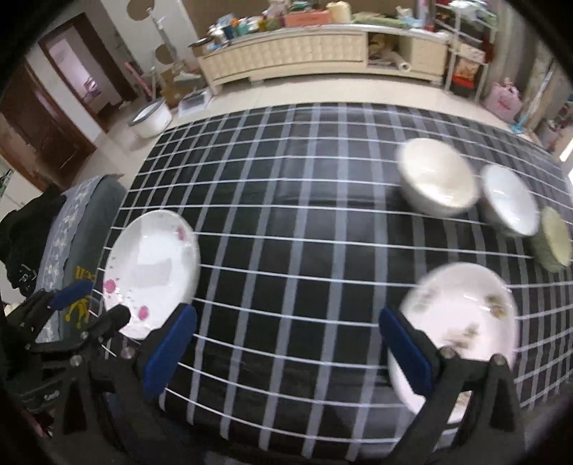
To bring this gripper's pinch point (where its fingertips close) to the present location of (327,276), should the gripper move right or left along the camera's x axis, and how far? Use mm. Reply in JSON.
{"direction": "right", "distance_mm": 46}

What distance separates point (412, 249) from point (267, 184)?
0.732 feet

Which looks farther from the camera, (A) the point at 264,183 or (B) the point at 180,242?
(A) the point at 264,183

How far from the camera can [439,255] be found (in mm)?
228

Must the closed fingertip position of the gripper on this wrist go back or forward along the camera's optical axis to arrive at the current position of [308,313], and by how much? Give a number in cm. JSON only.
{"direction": "forward", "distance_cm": 10.7}

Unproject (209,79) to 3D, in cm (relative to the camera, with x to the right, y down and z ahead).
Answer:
(-59.0, -124.6, 124.4)

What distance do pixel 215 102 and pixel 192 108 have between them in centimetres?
19.8

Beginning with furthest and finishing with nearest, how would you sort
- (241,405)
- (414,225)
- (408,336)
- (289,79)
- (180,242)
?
1. (289,79)
2. (180,242)
3. (414,225)
4. (241,405)
5. (408,336)

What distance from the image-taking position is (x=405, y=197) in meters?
0.268

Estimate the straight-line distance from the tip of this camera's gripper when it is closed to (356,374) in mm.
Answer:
146

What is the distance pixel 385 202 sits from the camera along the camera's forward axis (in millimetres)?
271

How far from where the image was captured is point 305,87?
116.6 cm

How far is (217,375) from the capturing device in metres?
0.223

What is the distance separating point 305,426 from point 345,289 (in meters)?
0.170

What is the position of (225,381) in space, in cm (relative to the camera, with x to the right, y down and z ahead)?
(-7.4, 16.6, 21.8)

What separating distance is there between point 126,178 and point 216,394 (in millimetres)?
1605

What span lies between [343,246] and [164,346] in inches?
8.81

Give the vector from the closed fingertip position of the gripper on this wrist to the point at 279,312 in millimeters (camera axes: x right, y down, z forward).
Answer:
(-10, 43, 114)

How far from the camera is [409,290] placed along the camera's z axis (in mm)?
222

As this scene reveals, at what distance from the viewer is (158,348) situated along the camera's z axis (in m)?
0.073

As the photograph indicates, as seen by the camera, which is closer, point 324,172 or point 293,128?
point 324,172

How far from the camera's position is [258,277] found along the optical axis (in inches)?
10.45

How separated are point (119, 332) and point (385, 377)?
402 millimetres

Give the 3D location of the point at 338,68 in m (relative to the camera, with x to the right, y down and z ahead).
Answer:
(0.350, -1.197, 1.114)

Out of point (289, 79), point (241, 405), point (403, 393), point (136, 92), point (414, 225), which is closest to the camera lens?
point (403, 393)

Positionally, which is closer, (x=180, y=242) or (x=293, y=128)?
(x=180, y=242)

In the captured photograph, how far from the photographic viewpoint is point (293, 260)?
265mm
